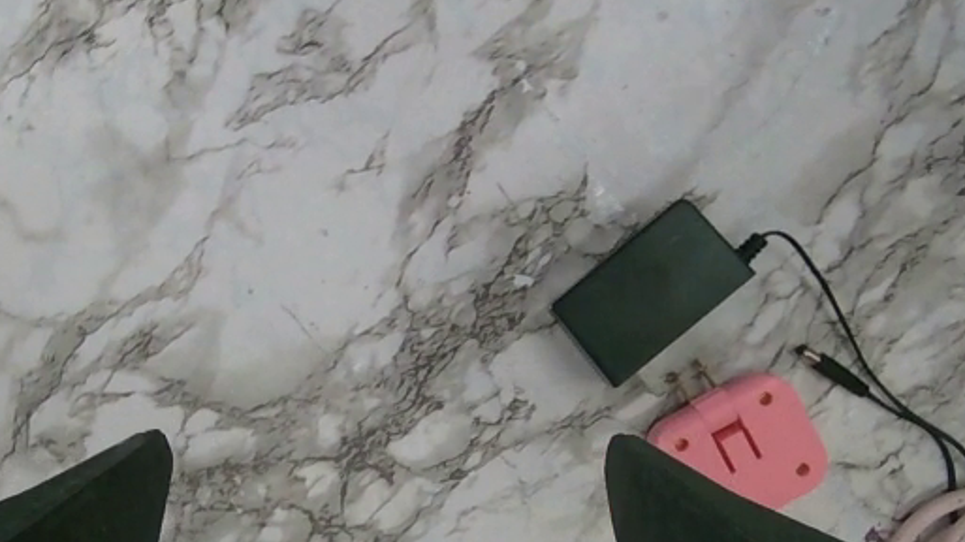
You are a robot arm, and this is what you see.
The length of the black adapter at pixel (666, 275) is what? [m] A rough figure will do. 0.07 meters.
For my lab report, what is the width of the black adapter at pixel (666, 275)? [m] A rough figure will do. 0.04 meters
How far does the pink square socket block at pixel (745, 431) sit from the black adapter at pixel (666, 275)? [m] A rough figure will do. Best guess: 0.08 meters.
